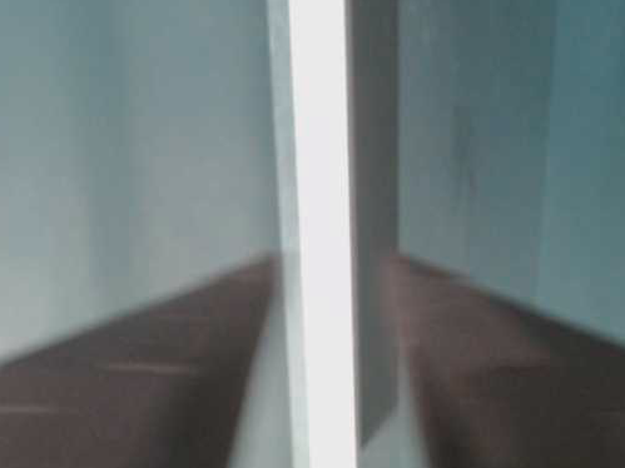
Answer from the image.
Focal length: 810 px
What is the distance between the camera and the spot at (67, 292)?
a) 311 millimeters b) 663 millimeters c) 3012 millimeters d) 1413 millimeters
a) 311 millimeters
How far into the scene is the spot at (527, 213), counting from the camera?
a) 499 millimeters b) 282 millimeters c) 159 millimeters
b) 282 millimeters
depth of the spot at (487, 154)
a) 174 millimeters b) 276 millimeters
b) 276 millimeters
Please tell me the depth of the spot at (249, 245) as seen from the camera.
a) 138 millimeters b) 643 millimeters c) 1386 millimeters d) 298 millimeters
d) 298 millimeters
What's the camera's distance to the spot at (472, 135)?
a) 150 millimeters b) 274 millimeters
b) 274 millimeters
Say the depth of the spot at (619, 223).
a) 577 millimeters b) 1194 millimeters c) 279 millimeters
c) 279 millimeters
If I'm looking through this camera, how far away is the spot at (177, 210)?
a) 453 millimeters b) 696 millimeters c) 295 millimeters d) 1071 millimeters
c) 295 millimeters
